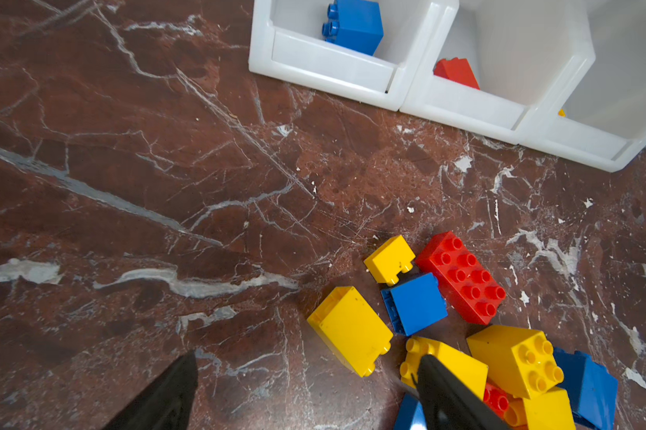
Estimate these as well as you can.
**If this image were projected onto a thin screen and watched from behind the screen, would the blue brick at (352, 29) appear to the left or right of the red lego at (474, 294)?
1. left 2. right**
2

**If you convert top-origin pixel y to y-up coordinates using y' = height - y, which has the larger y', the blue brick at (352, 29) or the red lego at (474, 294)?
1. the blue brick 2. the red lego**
1

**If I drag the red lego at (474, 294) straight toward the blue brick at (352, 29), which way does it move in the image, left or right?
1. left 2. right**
1

